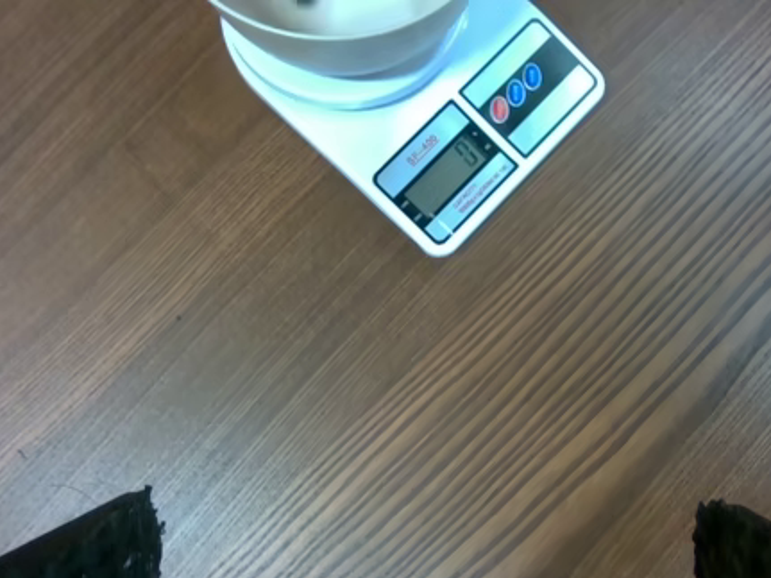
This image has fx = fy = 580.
The display is positioned to the gripper's right.
In the camera picture, the vertical way to aim at the scale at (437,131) is up.
In the gripper's forward direction, the gap from the tips to the scale measures 27 centimetres.
The remaining forward travel before the fingers are even with the display is 26 centimetres.
In this camera frame, the fingers aim at the display once they move up.
